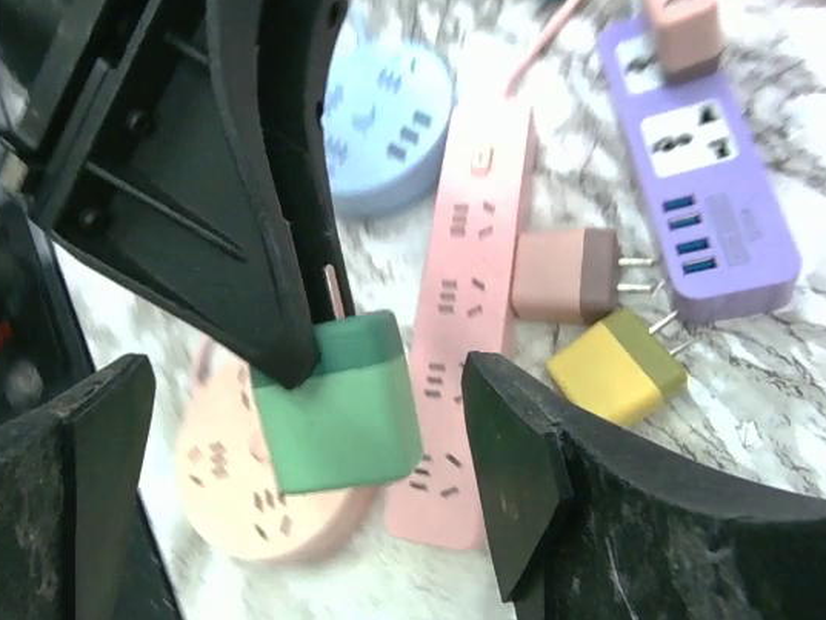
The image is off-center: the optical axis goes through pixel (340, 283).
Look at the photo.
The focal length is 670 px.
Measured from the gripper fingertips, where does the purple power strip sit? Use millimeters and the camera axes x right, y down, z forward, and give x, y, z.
(170, -30, 128)

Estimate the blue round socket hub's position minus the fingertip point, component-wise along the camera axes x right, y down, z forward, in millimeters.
(34, -120, 241)

